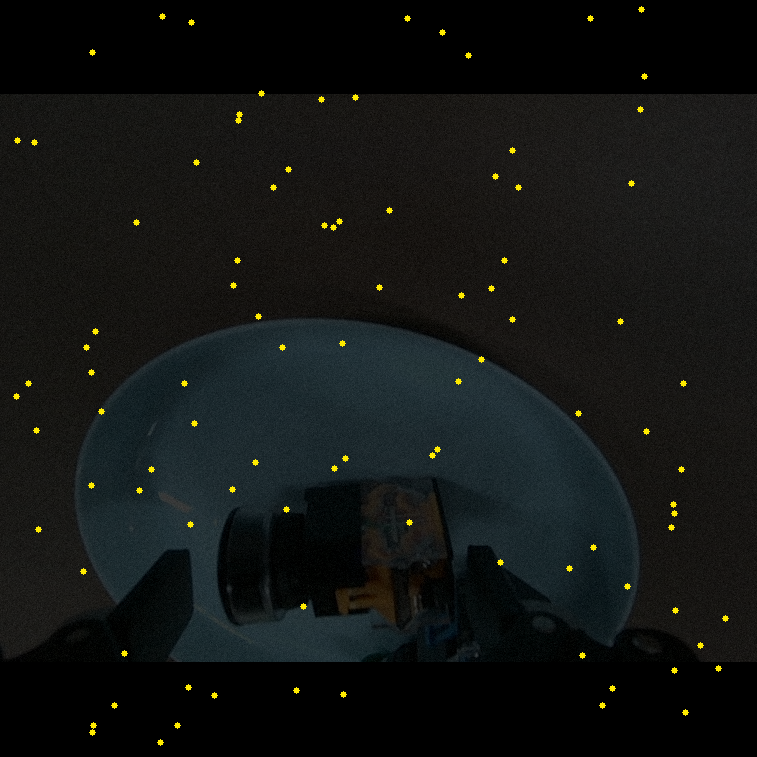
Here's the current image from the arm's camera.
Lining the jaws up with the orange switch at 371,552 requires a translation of 13 mm right and 17 mm up.
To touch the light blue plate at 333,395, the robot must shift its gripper 2 mm right, 57 mm up and 8 mm back.
